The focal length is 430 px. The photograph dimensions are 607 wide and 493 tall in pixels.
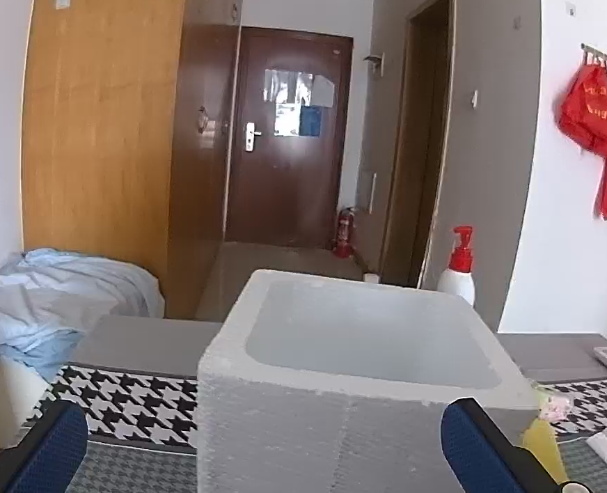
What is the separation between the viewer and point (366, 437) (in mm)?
195

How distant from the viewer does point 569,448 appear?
1.255 ft

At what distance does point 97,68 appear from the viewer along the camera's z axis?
1275 millimetres

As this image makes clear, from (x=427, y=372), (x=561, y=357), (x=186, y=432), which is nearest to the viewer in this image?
(x=427, y=372)

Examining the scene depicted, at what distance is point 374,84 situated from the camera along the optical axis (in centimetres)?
356.0

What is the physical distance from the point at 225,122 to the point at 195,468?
10.421 ft

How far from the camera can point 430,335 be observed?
0.341 meters

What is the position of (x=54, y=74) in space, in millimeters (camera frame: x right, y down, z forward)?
(-866, -634, 1258)

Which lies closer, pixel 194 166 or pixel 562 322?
pixel 562 322

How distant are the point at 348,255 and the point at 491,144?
7.648ft

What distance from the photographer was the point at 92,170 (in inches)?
53.70

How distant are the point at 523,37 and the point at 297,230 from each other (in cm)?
291.7

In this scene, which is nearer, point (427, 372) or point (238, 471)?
point (238, 471)

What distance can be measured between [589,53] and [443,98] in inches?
38.73

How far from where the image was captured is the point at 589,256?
4.964 feet

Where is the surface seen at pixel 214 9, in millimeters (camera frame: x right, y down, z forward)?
(-427, -1236, 1947)

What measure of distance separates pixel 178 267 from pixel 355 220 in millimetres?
2470

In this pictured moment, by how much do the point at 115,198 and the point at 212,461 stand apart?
1.370 meters

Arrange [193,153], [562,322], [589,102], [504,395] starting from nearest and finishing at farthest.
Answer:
[504,395], [589,102], [562,322], [193,153]

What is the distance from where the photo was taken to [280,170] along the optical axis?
391.8 cm

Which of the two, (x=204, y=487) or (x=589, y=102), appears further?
(x=589, y=102)

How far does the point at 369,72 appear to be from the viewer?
374.4cm

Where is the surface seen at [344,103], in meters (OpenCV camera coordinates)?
(0.392, -1.325, 3.825)
